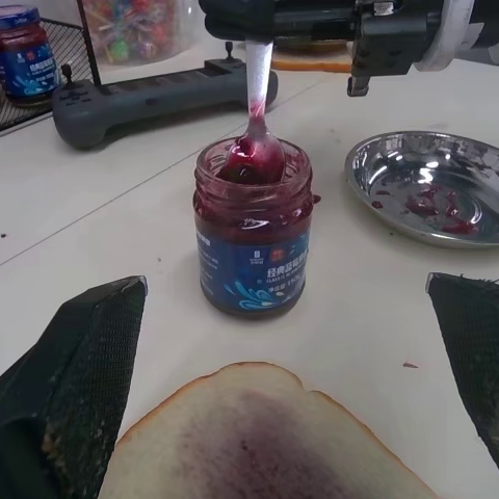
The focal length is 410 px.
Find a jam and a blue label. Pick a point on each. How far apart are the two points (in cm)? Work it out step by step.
Jam: at (253, 228), depth ≈ 17.9 cm
Blue label: at (244, 278), depth ≈ 19.5 cm
Difference across the image ≈ 2.3 cm
Depth difference = 19.5 - 17.9 = 1.6 cm
Straight-line distance = √(difference across the image² + depth difference²) = √(2.3² + 1.6²) = 2.8 cm
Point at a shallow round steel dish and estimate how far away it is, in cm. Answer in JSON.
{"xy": [454, 191], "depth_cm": 31.5}
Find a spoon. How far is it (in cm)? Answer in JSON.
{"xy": [256, 156], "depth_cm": 18.4}
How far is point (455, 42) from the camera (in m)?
0.183
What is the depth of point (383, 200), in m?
0.309
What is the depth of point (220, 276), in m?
0.200
